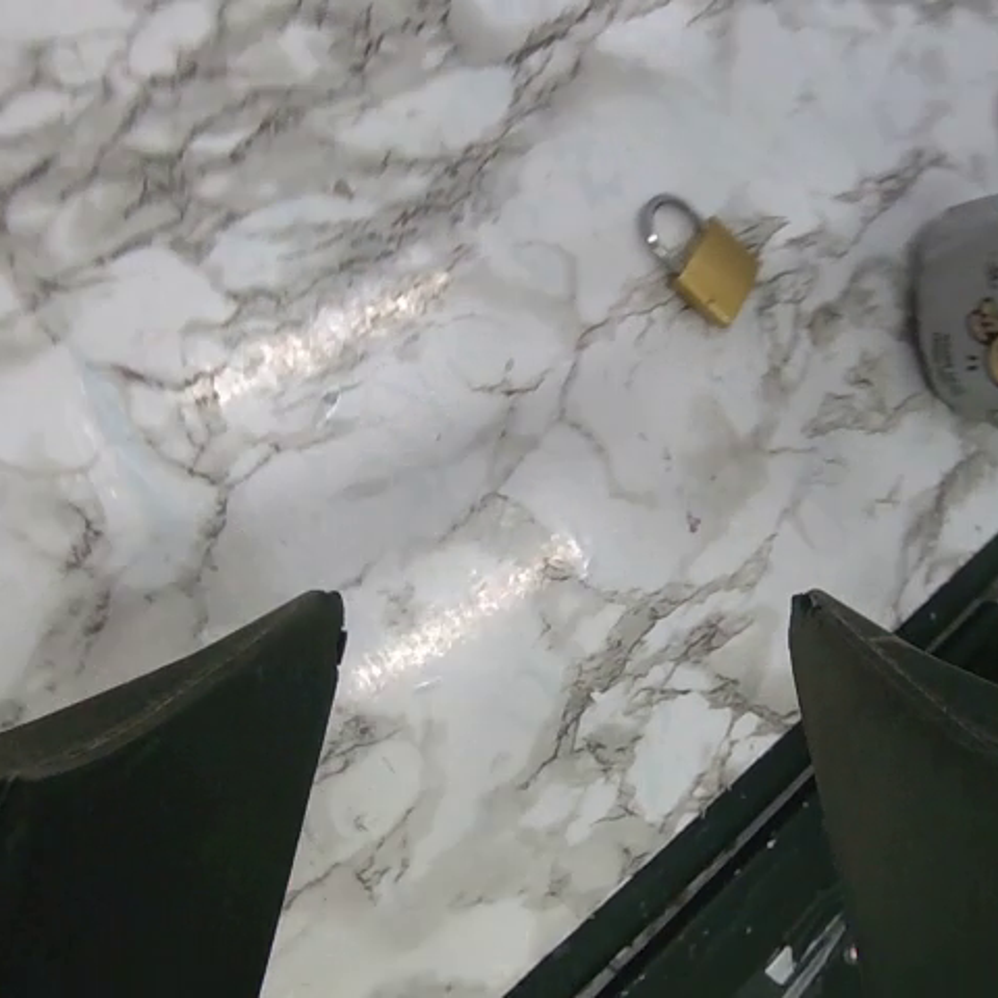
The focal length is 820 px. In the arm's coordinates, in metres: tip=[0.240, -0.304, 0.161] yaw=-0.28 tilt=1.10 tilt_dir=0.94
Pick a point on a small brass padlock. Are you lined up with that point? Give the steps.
Small brass padlock: at (714, 271)
Going straight down, the gripper lands at: (341, 609)
Offset right in the image ≈ 0.144 m
Offset up in the image ≈ 0.141 m
Image right, in the arm's axes = (cos(yaw), sin(yaw)) = (cos(-0.28), sin(-0.28)) = (0.961, -0.276)
Image up, in the arm's axes = (-sin(yaw), cos(yaw)) = (0.276, 0.961)
Move = offset right * image right + offset up * image up = 0.144 * (0.961, -0.276) + 0.141 * (0.276, 0.961) = (0.177, 0.096) m
Target = tip + move = (0.240, -0.304) + (0.177, 0.096) = (0.417, -0.208) m
Length of the move = sqrt(0.177^2 + 0.096^2) = 0.201 m
Lined up (within 0.02 m)? 0.201 >= 0.02, so no
